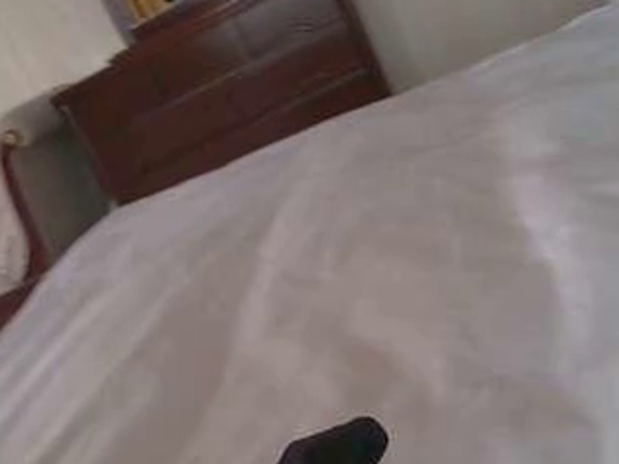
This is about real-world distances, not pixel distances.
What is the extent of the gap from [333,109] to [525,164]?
2169 mm

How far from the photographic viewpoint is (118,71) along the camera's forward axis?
2.888 m

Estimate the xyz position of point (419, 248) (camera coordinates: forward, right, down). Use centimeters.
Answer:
(67.8, 9.5, 1.6)

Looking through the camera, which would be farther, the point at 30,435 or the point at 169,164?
the point at 169,164

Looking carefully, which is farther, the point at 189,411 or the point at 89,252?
the point at 89,252

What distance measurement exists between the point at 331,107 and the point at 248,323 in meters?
2.225

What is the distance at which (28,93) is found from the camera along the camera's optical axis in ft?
11.124

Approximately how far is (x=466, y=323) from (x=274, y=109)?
241.9 centimetres

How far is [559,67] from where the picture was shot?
102.9cm

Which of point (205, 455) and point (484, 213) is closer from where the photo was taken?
point (205, 455)

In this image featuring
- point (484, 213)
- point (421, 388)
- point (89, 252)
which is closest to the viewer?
point (421, 388)

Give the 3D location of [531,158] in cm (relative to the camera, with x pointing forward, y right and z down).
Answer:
(74.3, 20.8, -6.8)

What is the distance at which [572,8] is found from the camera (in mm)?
3137

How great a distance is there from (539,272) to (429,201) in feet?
0.776

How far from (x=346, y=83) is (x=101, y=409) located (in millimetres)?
2306

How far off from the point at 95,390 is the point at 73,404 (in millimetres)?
25

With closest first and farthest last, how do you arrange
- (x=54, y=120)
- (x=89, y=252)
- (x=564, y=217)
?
(x=564, y=217), (x=89, y=252), (x=54, y=120)

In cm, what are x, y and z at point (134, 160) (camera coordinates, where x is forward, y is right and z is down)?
(298.7, -67.6, -27.2)

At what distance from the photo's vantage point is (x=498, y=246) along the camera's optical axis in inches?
24.10

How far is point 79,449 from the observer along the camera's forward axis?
1.997ft

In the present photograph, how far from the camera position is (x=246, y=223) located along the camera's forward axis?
997 mm

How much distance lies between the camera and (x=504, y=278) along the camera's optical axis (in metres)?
0.561

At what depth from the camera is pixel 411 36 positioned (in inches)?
127.16
